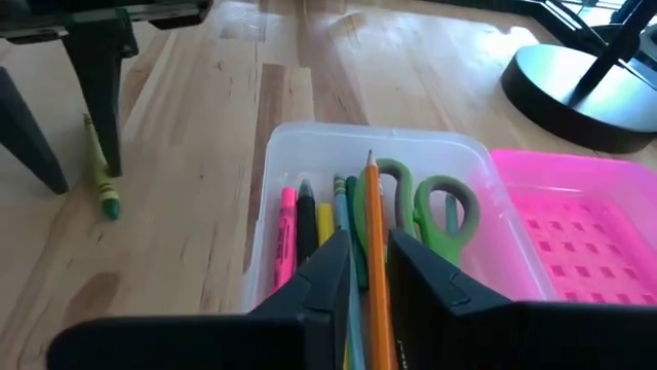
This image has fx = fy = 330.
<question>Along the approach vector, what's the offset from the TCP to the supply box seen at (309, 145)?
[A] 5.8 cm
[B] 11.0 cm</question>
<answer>[B]</answer>
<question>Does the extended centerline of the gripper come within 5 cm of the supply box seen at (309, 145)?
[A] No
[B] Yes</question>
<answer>[B]</answer>
